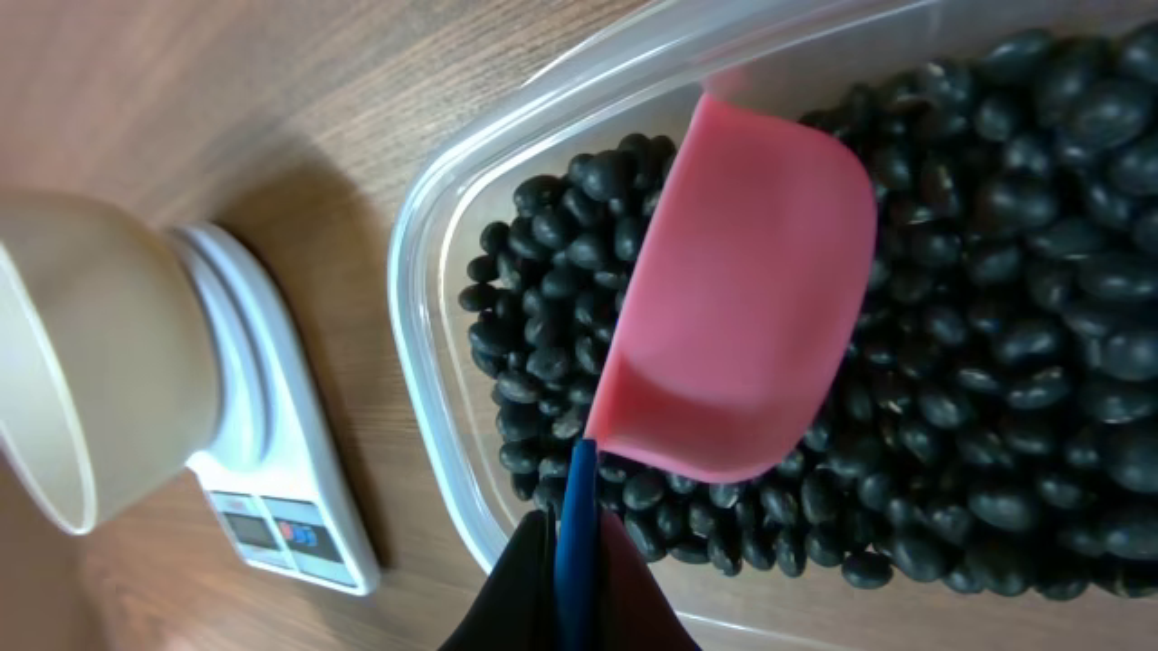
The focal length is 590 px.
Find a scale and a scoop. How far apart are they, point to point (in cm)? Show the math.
Scale: pixel (266, 469), depth ≈ 31.9 cm
Scoop: pixel (749, 279), depth ≈ 10.2 cm
Gap in the image plane ≈ 21.6 cm
Depth gap = 31.9 − 10.2 = 21.7 cm
Straight-line distance = √(gap in the image plane² + depth gap²) = √(21.6² + 21.7²) = 30.6 cm
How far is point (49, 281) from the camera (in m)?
0.218
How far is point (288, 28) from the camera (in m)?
0.249
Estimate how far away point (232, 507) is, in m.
0.371
